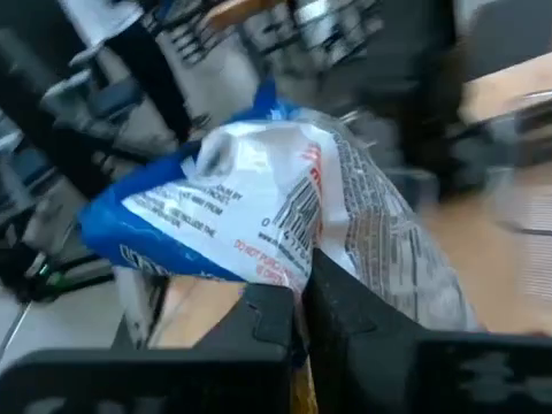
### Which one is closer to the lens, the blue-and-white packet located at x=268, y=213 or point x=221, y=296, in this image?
blue-and-white packet located at x=268, y=213

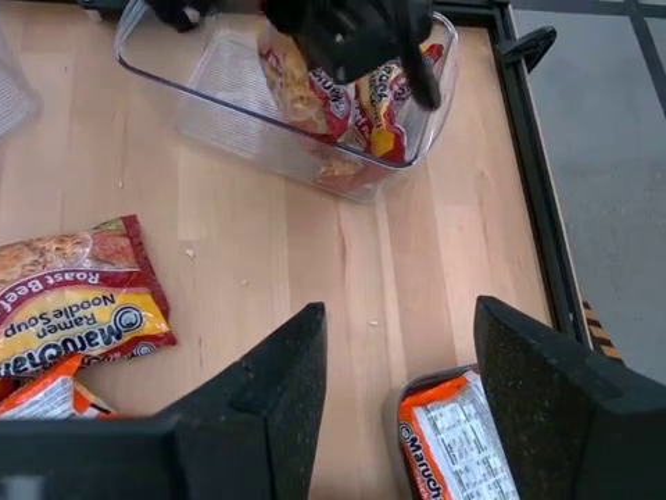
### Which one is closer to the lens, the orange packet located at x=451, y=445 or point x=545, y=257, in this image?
orange packet located at x=451, y=445

